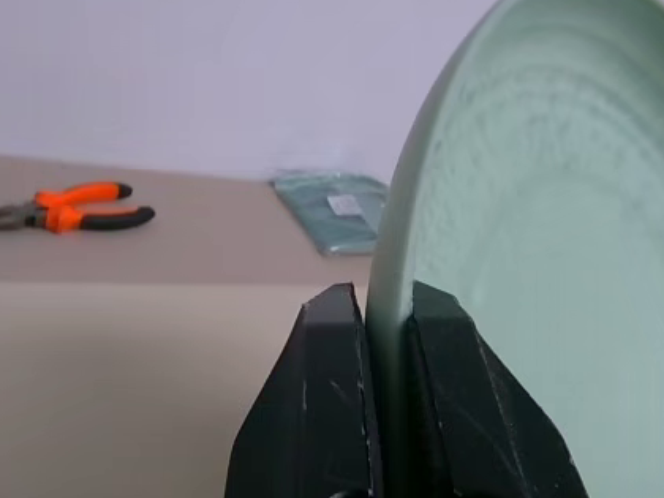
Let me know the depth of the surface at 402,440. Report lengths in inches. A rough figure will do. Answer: about 3 inches
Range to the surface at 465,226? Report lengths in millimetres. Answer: about 130 millimetres
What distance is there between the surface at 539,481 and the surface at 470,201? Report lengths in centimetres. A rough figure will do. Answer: about 8 centimetres
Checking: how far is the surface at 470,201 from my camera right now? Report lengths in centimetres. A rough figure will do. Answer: about 13 centimetres
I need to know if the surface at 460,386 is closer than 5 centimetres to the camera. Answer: no
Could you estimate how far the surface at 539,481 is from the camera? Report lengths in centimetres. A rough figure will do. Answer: about 6 centimetres
